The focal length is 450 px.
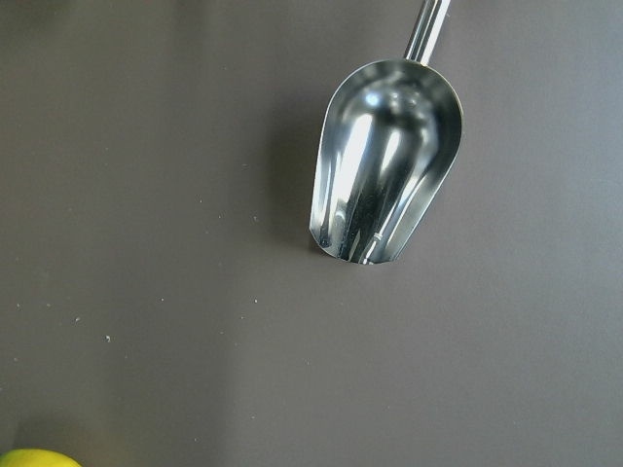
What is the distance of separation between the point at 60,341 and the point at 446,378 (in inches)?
11.49

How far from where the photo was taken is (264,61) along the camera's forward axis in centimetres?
35.4

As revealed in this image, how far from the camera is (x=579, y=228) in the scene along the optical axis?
355 millimetres

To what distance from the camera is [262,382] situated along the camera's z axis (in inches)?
13.35

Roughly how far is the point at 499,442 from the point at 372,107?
271 mm

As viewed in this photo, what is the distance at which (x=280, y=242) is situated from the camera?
346 millimetres

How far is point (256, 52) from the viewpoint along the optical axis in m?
0.354

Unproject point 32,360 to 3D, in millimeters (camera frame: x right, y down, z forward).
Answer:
(-208, 96, 334)

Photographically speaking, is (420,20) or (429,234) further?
(429,234)

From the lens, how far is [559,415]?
34.5cm

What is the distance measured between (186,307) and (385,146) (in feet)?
0.636

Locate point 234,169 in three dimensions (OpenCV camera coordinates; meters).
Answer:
(-0.061, -0.048, 0.348)

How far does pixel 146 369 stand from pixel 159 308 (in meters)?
0.046

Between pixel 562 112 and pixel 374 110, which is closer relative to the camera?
pixel 374 110

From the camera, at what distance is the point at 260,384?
33.9 centimetres

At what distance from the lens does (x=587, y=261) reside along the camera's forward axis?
35.3cm

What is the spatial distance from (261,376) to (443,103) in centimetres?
23.8

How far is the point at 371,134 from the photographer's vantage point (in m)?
0.338

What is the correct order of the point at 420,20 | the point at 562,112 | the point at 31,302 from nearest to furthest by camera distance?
1. the point at 420,20
2. the point at 31,302
3. the point at 562,112

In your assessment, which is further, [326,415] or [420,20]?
[326,415]

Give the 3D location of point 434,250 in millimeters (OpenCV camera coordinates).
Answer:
(95, 14, 350)

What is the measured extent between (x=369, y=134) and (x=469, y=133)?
0.275 ft

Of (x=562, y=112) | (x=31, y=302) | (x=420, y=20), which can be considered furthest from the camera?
(x=562, y=112)
